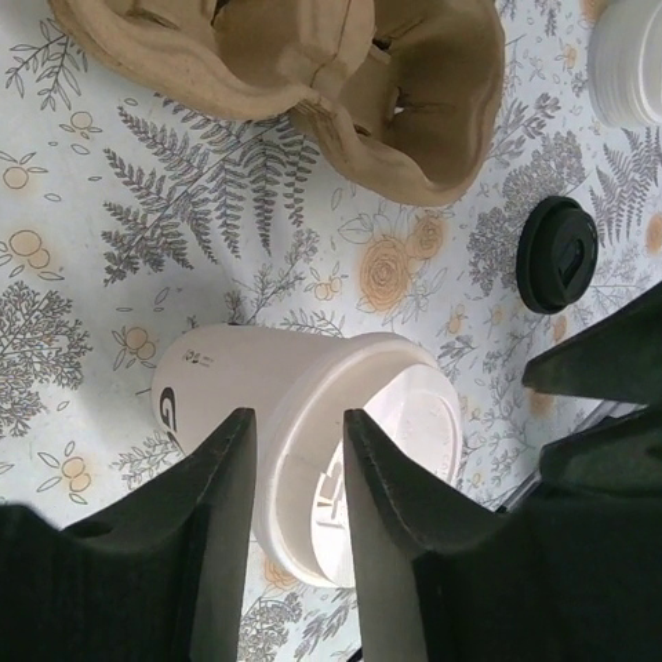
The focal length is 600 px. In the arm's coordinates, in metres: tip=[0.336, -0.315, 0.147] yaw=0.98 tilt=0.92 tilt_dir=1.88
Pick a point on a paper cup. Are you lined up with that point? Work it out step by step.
Paper cup: pixel (297, 375)
Where the gripper would land if lowered vertically: (104, 331)
Gap right in the image ≈ 0.021 m
Gap up in the image ≈ 0.000 m
Image right, in the arm's axes = (cos(yaw), sin(yaw)) = (cos(0.98), sin(0.98)) = (0.557, 0.830)
Image up, in the arm's axes = (-sin(yaw), cos(yaw)) = (-0.830, 0.557)
Move = gap right · image right + gap up · image up = 0.021 · (0.557, 0.830) + 0.000 · (-0.830, 0.557) = (0.012, 0.017) m
Target = tip + move = (0.336, -0.315) + (0.012, 0.017) = (0.348, -0.298) m
Length of the move = √(0.012² + 0.017²) = 0.021 m
Lined up (within 0.02 m)? 0.021 ≥ 0.02, so no
